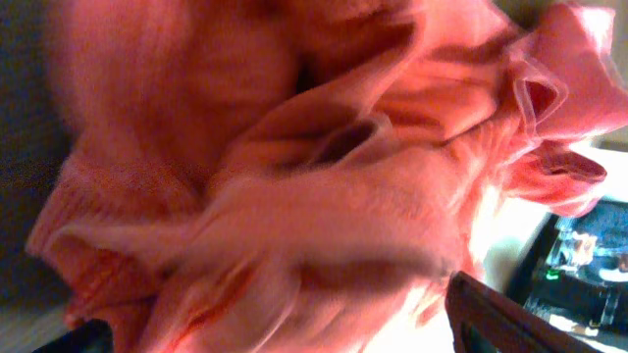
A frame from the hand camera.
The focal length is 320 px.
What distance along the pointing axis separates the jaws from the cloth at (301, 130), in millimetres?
35 millimetres
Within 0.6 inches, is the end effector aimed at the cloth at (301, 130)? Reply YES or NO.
NO
